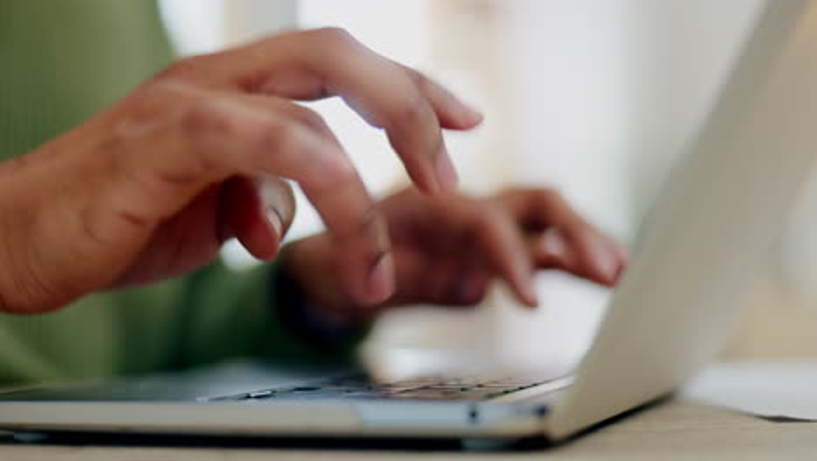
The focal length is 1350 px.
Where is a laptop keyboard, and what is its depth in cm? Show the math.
Pixel: (398, 388)
Endpoints: (206, 399), (566, 385)
Apparent span = sqrt((566 - 206)^2 + (399 - 385)^2) = 360 px
Real span: about 11.5 cm
Depth = focal length * real span / apparent span = 1350 * 11.5 / 360 = 43.1 cm
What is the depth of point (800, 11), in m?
0.38
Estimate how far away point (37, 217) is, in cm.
45.6
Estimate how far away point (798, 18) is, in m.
0.38
